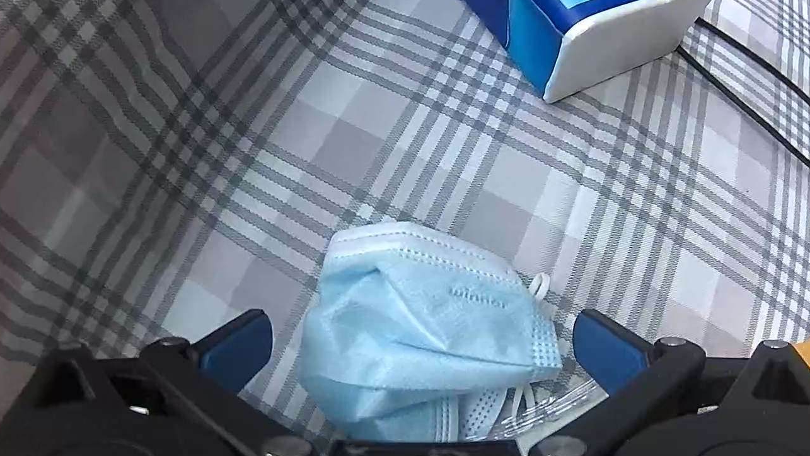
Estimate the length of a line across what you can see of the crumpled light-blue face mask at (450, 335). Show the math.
Actual size ~ 8.7 cm
Endpoints: (301, 323), (557, 345)
Apparent size = sqrt((557 - 301)**2 + (345 - 323)**2) = 257 px
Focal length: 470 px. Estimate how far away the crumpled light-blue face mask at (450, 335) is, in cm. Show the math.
Distance = focal length * actual size / apparent size = 470 * 8.7 / 257 = 15.9 cm
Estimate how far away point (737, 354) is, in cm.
17.6
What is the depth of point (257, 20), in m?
0.198
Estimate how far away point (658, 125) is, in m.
0.217
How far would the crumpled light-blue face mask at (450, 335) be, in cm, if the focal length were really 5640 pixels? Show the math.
Distance = focal length * actual size / apparent size = 5640 * 8.7 / 257 = 190.9 cm
